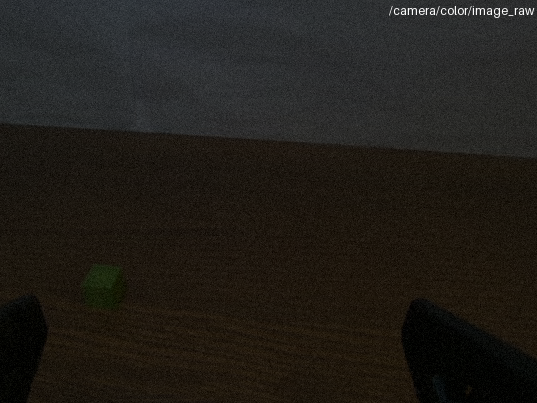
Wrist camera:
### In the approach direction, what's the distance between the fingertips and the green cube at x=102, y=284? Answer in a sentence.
Ignoring sideways offset, the green cube at x=102, y=284 is ahead of the fingertips along the approach axis by 6.5 inches.

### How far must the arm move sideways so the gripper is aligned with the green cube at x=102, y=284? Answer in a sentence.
The arm's lateral step to align the jaws with the green cube at x=102, y=284 is 4.1 inches left.

